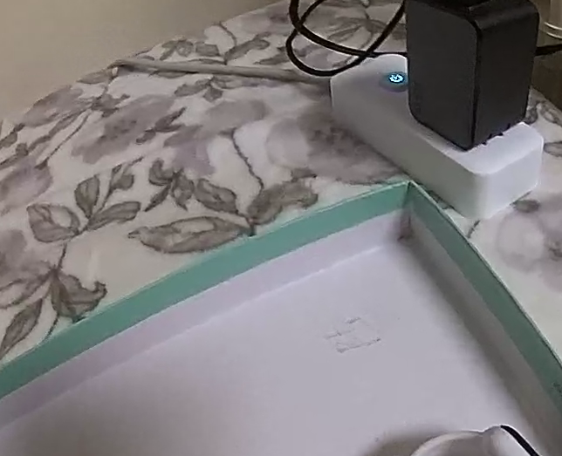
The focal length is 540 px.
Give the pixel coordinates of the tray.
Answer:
(542, 355)

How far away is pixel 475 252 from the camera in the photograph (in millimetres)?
183

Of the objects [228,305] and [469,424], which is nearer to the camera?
[469,424]

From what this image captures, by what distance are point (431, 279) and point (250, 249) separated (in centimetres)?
7.4

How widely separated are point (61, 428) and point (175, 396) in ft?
0.182

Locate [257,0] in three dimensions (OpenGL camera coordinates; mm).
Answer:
(-30, 219, -479)

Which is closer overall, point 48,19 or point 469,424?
point 469,424

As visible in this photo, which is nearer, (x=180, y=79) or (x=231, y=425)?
(x=231, y=425)

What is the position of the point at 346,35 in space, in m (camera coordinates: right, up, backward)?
(0.042, 0.149, -0.389)

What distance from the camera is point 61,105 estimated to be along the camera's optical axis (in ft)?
1.368

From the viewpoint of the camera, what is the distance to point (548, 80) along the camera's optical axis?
0.340 m

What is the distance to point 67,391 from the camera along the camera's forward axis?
21.4 centimetres

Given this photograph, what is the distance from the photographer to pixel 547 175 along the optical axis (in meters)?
0.246

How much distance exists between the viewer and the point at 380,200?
8.50 inches

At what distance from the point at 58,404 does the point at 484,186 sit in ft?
0.680

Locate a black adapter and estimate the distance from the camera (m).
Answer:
(469, 59), 0.192 m

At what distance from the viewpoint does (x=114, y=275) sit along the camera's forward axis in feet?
0.846

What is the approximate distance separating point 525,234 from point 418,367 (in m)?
0.086

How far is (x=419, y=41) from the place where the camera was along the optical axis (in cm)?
21.1

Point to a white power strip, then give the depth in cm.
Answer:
(466, 161), 22.4 cm
